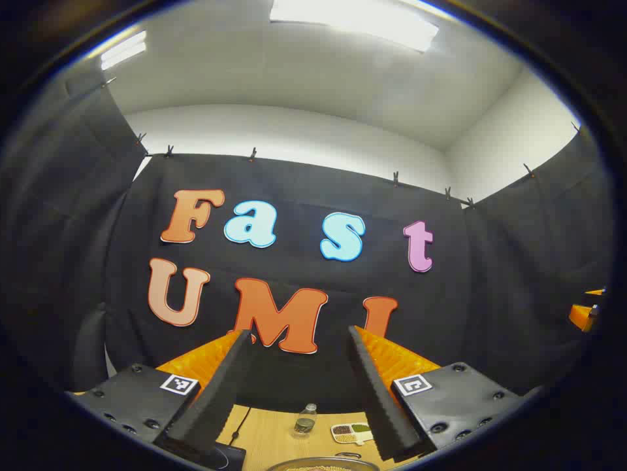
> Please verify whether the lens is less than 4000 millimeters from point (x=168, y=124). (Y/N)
Y.
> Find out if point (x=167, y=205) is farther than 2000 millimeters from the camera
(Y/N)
N.
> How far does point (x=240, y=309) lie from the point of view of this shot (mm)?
Seen from the camera, point (x=240, y=309) lies at a depth of 668 millimeters.
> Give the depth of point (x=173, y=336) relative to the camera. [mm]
The depth of point (x=173, y=336) is 608 millimeters.
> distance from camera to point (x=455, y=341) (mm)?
Point (x=455, y=341) sits 635 millimeters from the camera.
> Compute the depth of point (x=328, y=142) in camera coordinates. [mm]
The distance from the camera to point (x=328, y=142) comes out to 1796 millimeters.
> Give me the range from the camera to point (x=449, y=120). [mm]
Along the camera's viewing axis, point (x=449, y=120) is 1709 millimeters out.
